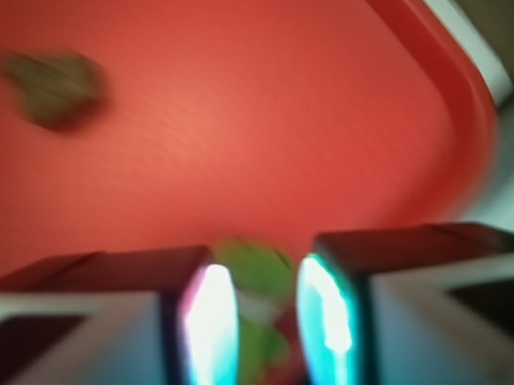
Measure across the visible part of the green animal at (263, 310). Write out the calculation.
Actual size ≈ 5.6 cm
Opposite edges: (250, 241), (274, 365)
Size in pixels = sqrt((274 - 250)^2 + (365 - 241)^2) = 126 px
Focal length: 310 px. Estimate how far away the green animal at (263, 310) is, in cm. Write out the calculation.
Depth = focal length * actual size / size in pixels = 310 * 5.6 / 126 = 13.8 cm
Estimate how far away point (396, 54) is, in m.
0.18
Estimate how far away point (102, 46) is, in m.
0.15
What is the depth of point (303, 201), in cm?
15.8
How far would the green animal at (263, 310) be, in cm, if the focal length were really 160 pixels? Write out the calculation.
Depth = focal length * actual size / size in pixels = 160 * 5.6 / 126 = 7.1 cm
